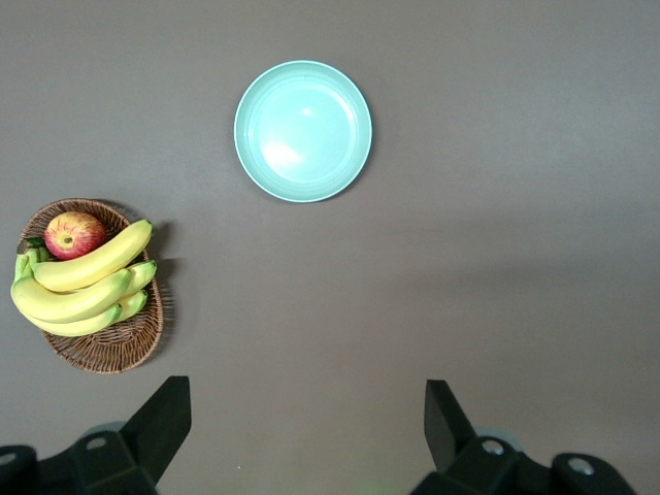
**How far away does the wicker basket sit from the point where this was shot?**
Roughly 64.7 cm

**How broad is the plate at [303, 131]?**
Roughly 19.8 cm

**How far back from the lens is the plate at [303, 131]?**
Roughly 59.0 cm

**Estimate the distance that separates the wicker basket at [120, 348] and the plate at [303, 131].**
Roughly 45.5 cm

